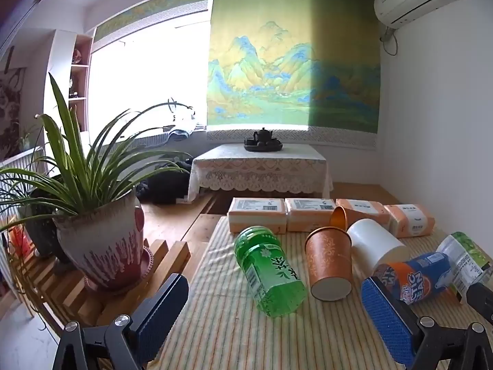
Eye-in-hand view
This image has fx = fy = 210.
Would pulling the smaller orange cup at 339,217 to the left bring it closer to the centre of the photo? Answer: Yes
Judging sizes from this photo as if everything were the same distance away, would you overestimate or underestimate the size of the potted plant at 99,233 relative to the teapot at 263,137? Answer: Overestimate
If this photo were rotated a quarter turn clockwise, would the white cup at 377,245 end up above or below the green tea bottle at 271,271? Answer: Below
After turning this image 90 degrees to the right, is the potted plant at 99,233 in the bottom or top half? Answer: Top
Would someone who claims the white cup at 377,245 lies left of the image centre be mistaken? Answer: Yes
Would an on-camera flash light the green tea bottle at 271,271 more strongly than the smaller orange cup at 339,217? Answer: Yes
